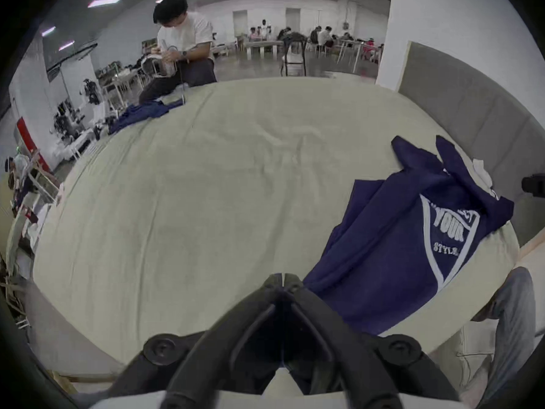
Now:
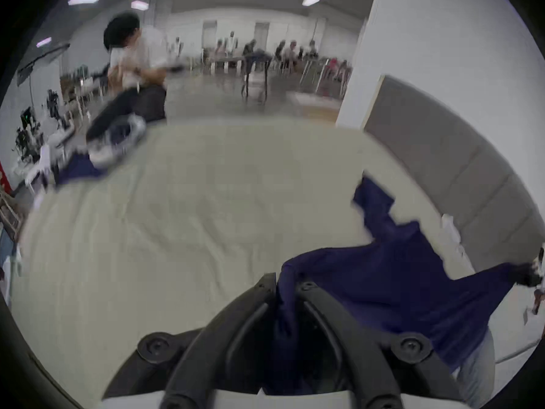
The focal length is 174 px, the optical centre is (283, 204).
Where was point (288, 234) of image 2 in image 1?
[333, 138]
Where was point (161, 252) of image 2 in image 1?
[223, 145]
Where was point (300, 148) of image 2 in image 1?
[340, 96]
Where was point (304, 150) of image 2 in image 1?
[343, 97]
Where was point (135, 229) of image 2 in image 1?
[199, 135]
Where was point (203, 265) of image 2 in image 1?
[261, 150]
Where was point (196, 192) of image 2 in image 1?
[254, 113]
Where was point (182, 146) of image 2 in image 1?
[237, 92]
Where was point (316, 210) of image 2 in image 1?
[356, 129]
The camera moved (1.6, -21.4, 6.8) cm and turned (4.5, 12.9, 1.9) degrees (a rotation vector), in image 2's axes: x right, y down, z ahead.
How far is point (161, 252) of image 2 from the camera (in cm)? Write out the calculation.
Match in image 1: (223, 145)
Lens distortion: too large to triangulate
Depth ≈ 30.0 cm
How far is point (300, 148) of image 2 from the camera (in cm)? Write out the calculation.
Match in image 1: (340, 96)
Lens distortion: too large to triangulate
Depth ≈ 65.3 cm
